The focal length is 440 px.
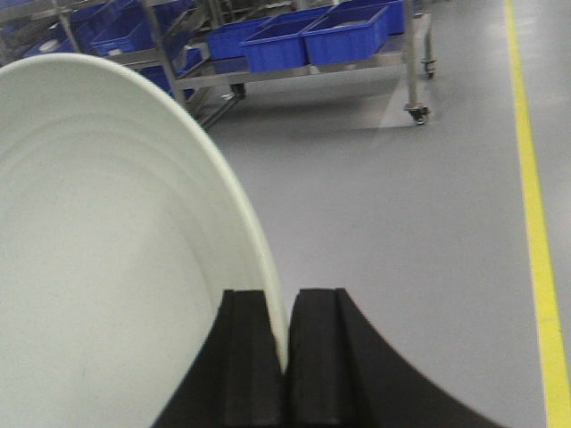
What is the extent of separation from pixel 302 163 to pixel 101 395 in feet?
7.029

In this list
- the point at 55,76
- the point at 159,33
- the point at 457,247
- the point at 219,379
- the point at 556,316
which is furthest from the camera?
the point at 159,33

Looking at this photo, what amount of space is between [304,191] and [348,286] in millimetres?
686

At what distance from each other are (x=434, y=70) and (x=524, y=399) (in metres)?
2.249

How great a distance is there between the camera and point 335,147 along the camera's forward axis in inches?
92.85

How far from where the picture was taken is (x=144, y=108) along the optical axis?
13.8cm

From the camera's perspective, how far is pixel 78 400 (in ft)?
0.550

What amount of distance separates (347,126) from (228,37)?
1.001 m

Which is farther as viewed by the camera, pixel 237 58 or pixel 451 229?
pixel 237 58

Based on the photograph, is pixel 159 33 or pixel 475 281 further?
pixel 159 33

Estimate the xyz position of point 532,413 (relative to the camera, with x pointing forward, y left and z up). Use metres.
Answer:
(1.005, -0.555, -0.486)

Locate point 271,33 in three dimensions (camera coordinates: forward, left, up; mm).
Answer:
(2651, 83, 982)

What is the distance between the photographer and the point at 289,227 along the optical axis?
183.2 centimetres

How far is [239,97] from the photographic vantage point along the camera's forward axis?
11.035 ft

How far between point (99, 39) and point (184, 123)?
3090 millimetres

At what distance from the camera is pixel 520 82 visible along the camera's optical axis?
2476 mm

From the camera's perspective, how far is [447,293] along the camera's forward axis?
4.432 feet

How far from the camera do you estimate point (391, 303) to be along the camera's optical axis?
4.502 ft

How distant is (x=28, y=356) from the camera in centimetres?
17.8

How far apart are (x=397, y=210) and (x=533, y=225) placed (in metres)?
0.465

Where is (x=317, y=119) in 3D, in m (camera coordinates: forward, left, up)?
(2.722, -0.194, 0.482)

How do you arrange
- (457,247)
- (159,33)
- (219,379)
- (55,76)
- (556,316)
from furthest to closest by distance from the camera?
(159,33)
(457,247)
(556,316)
(55,76)
(219,379)
